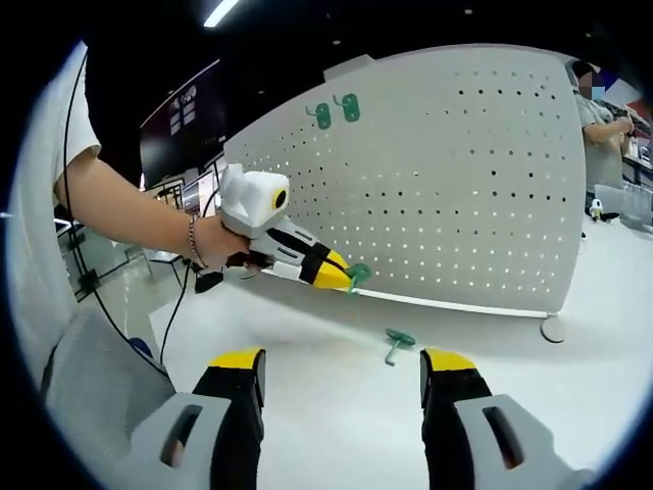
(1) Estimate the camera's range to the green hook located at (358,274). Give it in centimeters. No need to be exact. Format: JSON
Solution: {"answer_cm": 26}
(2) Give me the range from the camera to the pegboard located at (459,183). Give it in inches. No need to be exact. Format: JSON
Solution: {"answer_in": 9}
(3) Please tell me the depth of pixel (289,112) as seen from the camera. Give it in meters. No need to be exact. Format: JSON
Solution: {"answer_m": 0.32}
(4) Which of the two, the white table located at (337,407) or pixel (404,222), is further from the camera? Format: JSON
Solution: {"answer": "pixel (404,222)"}
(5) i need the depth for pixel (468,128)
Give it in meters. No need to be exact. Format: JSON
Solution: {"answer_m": 0.19}
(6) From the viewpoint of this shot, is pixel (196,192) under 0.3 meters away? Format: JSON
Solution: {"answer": false}
